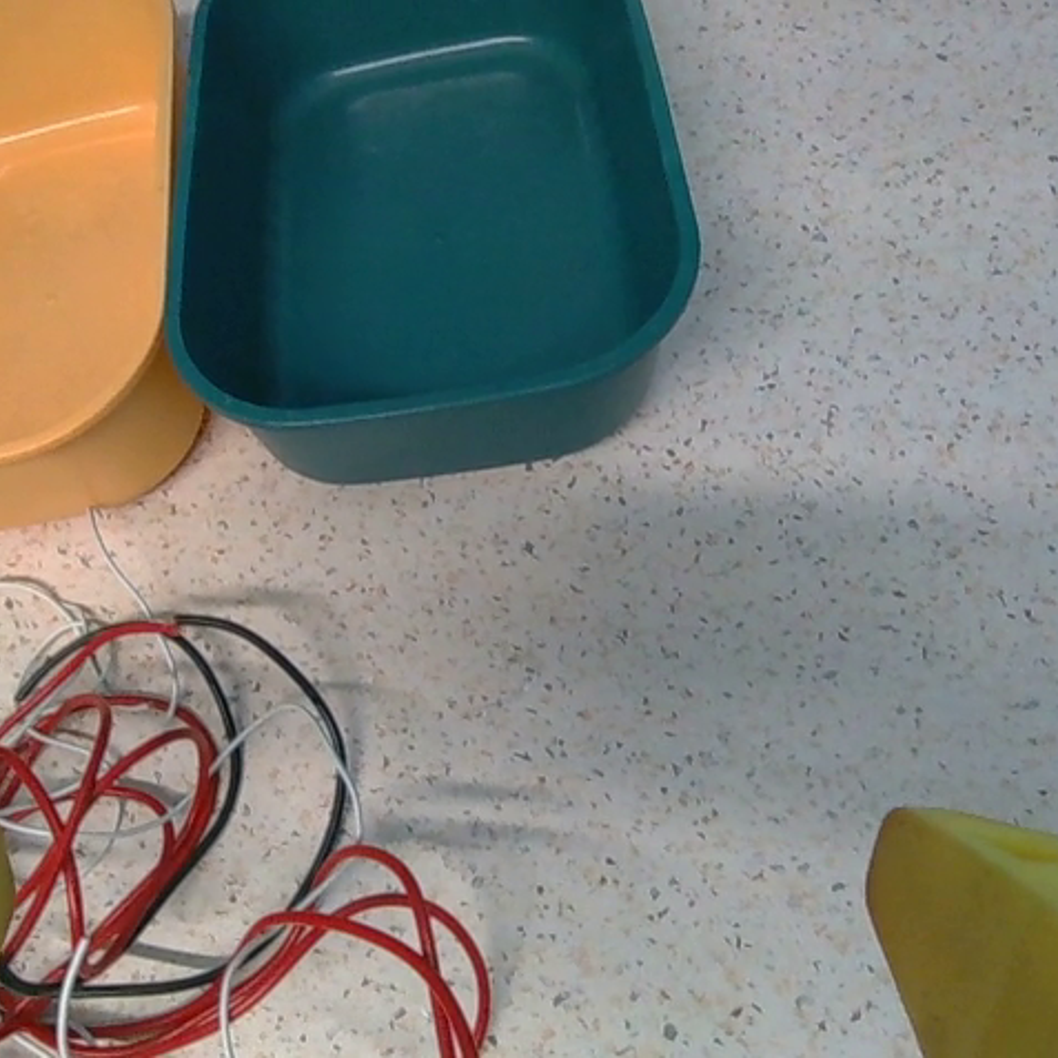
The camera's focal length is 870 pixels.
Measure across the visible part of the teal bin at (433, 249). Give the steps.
True size ≈ 16.5 cm
Edge pixels: (174, 238), (697, 238)
Apparent size = 697 − 174 = 523 px
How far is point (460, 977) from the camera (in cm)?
23.8
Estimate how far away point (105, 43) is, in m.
0.38
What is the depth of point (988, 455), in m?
0.27
